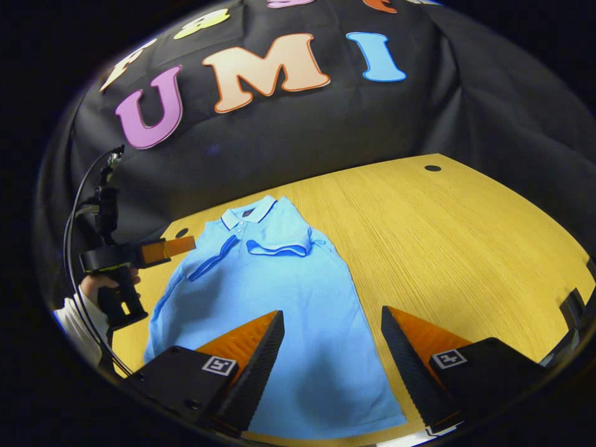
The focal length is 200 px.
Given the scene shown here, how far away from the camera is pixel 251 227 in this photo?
47.0cm

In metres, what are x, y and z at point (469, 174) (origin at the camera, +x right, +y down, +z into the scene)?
(0.496, -0.174, 0.410)

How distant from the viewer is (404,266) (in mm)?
252

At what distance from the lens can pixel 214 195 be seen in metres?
0.647

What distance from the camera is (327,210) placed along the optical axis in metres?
0.445

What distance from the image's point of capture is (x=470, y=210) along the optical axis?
0.970 feet

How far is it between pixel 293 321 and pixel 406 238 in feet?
0.765

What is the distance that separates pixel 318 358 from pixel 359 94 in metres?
0.731

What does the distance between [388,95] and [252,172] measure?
1.783 ft

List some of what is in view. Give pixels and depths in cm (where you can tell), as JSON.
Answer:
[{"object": "white sleeve", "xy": [81, 327]}, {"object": "yellow wooden table", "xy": [459, 236], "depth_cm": 25.7}]

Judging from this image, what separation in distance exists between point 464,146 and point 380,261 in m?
0.834

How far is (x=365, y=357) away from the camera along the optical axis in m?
0.163

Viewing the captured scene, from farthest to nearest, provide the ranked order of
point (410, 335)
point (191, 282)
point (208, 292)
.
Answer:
point (191, 282) → point (208, 292) → point (410, 335)

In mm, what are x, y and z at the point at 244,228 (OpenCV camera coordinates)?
(-131, 12, 479)

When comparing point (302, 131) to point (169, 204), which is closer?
point (302, 131)

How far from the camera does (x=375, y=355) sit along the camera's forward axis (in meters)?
0.161

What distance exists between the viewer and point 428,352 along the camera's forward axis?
0.063 m
